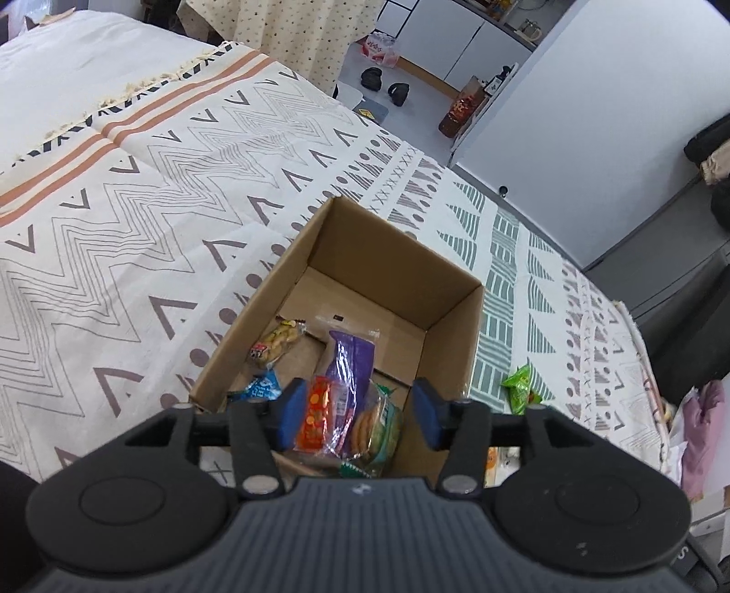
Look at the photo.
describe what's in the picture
A black gripper is over an open cardboard box holding several colorful wrapped packets, set on a patterned cloth with a bright green item lying outside the box.
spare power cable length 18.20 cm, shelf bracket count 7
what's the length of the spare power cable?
The spare power cable is 18.20 cm long.
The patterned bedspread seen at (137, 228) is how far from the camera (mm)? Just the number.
277
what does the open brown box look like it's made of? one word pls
Cardboard
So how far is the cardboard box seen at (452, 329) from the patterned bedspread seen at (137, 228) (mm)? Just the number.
313
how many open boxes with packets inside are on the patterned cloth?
There is one open box with packets inside.
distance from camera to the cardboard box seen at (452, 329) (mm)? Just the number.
282
